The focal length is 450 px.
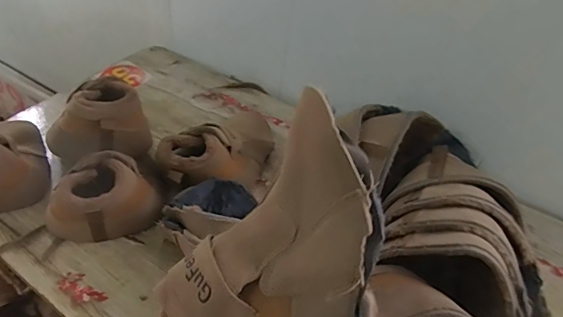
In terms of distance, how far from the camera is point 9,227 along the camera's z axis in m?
0.627

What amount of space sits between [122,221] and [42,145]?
274 millimetres

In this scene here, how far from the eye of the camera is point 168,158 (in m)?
0.632

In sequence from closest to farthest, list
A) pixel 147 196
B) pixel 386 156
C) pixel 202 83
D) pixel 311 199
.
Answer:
pixel 311 199, pixel 147 196, pixel 386 156, pixel 202 83

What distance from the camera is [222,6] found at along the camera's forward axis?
0.959 meters

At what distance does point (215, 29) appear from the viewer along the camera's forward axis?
39.18 inches

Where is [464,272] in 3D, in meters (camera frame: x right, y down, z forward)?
(0.220, 0.141, 0.581)

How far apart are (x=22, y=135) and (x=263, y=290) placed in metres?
0.684

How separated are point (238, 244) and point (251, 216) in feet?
0.108

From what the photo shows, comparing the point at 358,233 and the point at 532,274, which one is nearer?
the point at 358,233

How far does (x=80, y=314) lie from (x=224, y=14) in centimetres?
67.8

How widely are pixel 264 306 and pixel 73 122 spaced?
489 millimetres

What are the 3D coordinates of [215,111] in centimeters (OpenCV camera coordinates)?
(-13.7, -9.7, 90.7)

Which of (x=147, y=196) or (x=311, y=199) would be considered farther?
(x=147, y=196)

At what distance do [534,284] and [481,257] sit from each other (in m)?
0.111

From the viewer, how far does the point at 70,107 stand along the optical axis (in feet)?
2.079

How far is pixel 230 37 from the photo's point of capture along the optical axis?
97.7 cm

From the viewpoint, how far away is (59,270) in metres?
0.589

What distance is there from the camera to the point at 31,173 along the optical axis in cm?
63.7

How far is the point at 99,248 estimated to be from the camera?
622 mm

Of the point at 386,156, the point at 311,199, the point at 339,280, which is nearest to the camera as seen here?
the point at 339,280

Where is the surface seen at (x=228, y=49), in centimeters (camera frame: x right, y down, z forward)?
(-12.1, -24.1, 98.9)
